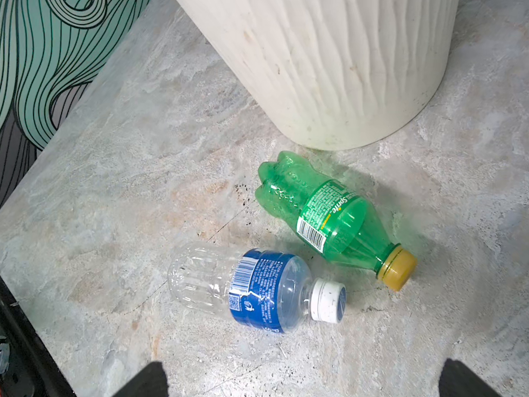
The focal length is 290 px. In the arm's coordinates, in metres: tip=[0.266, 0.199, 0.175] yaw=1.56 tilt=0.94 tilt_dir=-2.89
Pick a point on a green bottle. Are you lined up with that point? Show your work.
Green bottle: pixel (328, 214)
Where the gripper would land if lowered straight down: (367, 364)
Gap right in the picture ≈ -0.012 m
Gap up in the picture ≈ 0.101 m
Picture right, in the arm's axes = (cos(yaw), sin(yaw)) = (cos(1.56), sin(1.56)) = (0.011, 1.000)
Picture up, in the arm's axes = (-sin(yaw), cos(yaw)) = (-1.000, 0.011)
Move = gap right · picture right + gap up · picture up = -0.012 · (0.011, 1.000) + 0.101 · (-1.000, 0.011) = (-0.101, -0.011) m
Goal = tip + move = (0.266, 0.199) + (-0.101, -0.011) = (0.165, 0.188) m
Distance to move = √((-0.101)² + (-0.011)²) = 0.102 m
Lined up (within 0.02 m)? 0.102 ≥ 0.02, so no
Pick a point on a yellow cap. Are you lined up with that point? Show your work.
Yellow cap: pixel (397, 268)
Where the gripper would land if lowered straight down: (367, 364)
Gap right in the picture ≈ 0.034 m
Gap up in the picture ≈ 0.060 m
Picture right, in the arm's axes = (cos(yaw), sin(yaw)) = (cos(1.56), sin(1.56)) = (0.011, 1.000)
Picture up, in the arm's axes = (-sin(yaw), cos(yaw)) = (-1.000, 0.011)
Move = gap right · picture right + gap up · picture up = 0.034 · (0.011, 1.000) + 0.060 · (-1.000, 0.011) = (-0.060, 0.035) m
Goal = tip + move = (0.266, 0.199) + (-0.060, 0.035) = (0.206, 0.234) m
Distance to move = √((-0.060)² + 0.035²) = 0.069 m
Lined up (within 0.02 m)? 0.069 ≥ 0.02, so no
